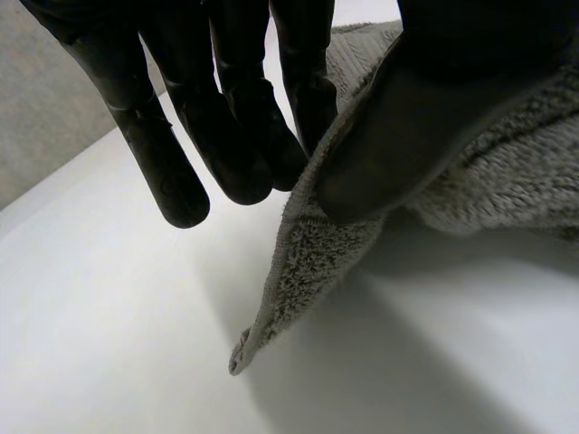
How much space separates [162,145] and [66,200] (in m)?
0.434

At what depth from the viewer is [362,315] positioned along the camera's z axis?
163mm

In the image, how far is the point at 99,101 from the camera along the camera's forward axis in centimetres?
61.5

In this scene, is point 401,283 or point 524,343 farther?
point 401,283

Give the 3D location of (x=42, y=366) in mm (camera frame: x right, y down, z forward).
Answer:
(-173, 102, 245)

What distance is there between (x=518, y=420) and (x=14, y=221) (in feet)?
2.090

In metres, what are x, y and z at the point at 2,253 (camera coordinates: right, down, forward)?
(-0.368, 0.043, 0.449)

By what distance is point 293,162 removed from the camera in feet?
0.446

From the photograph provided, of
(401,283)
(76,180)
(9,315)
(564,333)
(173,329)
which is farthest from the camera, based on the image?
(76,180)

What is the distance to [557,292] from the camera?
0.138m

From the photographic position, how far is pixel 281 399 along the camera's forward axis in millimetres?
154

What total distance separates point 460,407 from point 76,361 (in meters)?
0.229

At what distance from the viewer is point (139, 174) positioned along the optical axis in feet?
1.356

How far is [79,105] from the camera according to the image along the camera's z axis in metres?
0.604

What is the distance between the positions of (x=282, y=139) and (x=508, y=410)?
12.5cm

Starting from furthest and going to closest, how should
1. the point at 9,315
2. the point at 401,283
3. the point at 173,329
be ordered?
the point at 9,315
the point at 173,329
the point at 401,283

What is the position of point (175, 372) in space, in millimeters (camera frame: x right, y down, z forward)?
(-61, 82, 188)

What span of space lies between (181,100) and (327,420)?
0.137 m

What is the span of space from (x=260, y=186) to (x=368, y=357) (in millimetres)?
86

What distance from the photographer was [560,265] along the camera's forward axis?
5.69 inches

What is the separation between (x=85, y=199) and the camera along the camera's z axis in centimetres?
43.8

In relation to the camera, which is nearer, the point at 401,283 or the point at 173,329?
the point at 401,283

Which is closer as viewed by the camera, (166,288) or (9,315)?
(166,288)
